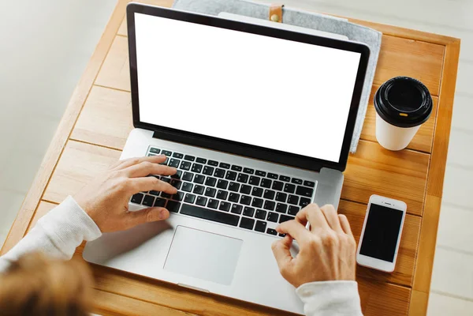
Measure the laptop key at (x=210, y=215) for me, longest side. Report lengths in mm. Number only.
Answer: 92
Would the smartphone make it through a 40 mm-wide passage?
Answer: nope
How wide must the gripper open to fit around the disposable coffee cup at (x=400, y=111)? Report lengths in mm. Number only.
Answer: 87
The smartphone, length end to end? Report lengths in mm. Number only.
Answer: 109
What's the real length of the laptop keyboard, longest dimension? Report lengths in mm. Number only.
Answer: 279
